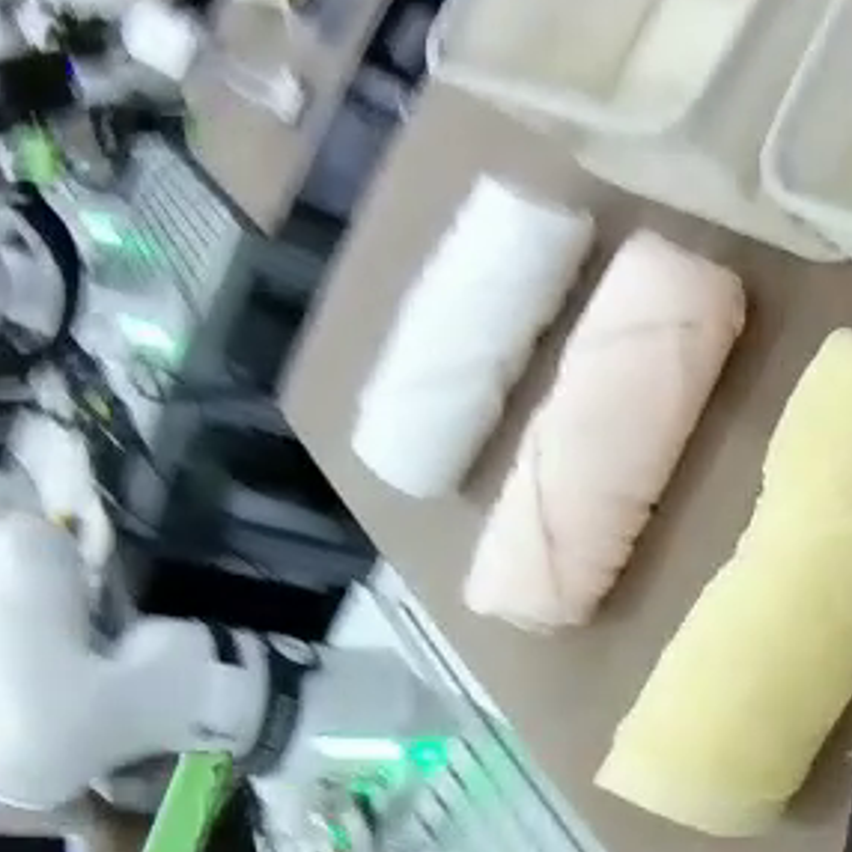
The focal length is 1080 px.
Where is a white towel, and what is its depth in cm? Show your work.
Pixel: (490, 287)
Edge pixels: (385, 479), (537, 202)
Size in the image = sqrt((537 - 385)**2 + (479 - 202)**2) = 316 px
True size ~ 20.0 cm
Depth = focal length * true size / size in the image = 1080 * 20.0 / 316 = 68.4 cm
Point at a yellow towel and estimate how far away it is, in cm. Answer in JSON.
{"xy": [749, 689], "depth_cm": 42.1}
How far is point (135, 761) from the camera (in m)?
0.818
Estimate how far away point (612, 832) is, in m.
0.547
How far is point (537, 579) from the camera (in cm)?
55.0
